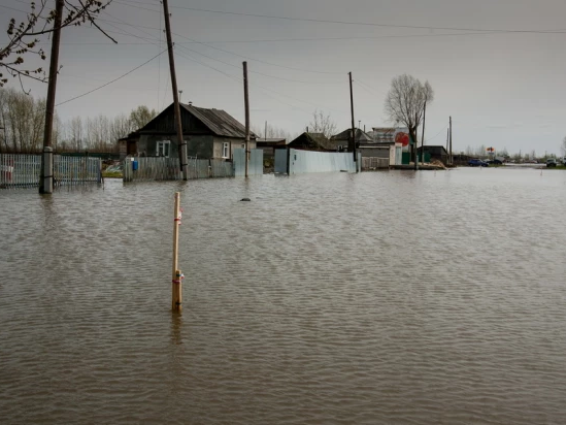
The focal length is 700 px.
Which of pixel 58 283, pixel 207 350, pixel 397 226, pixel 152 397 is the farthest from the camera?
pixel 397 226

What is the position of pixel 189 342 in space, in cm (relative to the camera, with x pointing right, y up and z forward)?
(-86, -120, 648)

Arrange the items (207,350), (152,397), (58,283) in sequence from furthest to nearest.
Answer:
(58,283) > (207,350) > (152,397)

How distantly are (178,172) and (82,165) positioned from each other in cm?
873

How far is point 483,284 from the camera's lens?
967cm

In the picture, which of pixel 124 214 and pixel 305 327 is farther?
pixel 124 214

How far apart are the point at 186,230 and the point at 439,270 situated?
6.43 m

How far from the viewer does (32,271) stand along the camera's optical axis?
395 inches

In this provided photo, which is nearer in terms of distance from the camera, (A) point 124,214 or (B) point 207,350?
(B) point 207,350

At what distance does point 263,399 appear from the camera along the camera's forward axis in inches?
199

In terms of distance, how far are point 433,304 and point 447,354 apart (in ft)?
6.82

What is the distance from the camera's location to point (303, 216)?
62.8 ft

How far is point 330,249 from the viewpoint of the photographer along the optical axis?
12824 mm

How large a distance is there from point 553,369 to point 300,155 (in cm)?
5307

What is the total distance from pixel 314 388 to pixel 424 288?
14.3ft

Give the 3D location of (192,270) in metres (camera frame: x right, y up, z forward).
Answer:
(-1.33, -0.85, 10.31)

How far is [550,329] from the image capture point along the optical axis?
7.20m

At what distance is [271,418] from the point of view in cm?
470

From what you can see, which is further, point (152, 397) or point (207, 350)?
point (207, 350)

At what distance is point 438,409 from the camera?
488 centimetres

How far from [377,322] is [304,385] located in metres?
2.21

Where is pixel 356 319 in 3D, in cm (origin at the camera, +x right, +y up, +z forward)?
(78, -114, 752)

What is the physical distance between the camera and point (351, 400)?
5.03m
